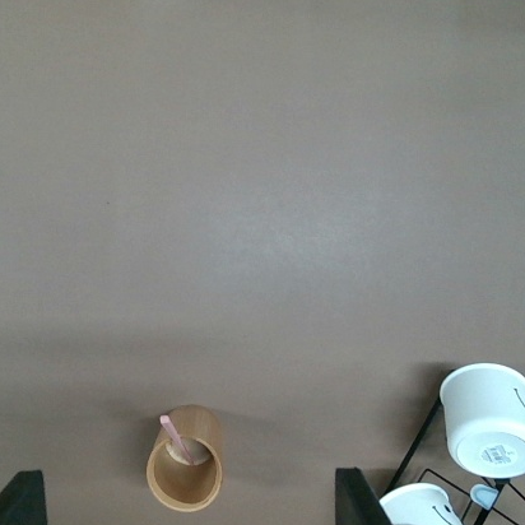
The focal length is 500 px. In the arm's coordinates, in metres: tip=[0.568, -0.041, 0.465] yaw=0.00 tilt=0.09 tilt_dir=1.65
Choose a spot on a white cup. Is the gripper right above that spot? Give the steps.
White cup: at (492, 427)
Going straight down, the gripper lands at: (215, 330)
Error right in the image: about 0.277 m
Error up in the image: about -0.086 m
Image right, in the arm's axes = (cos(yaw), sin(yaw)) = (cos(0.00), sin(0.00)) = (1.000, 0.000)
Image up, in the arm's axes = (-sin(yaw), cos(yaw)) = (0.000, 1.000)
Move = error right * image right + error up * image up = 0.277 * (1.000, 0.000) + (-0.086) * (0.000, 1.000) = (0.277, -0.086) m
Target = tip + move = (0.568, -0.041) + (0.277, -0.086) = (0.845, -0.127) m
Length of the move = sqrt(0.277^2 + (-0.086)^2) = 0.290 m
Lined up (within 0.02 m)? 0.290 >= 0.02, so no
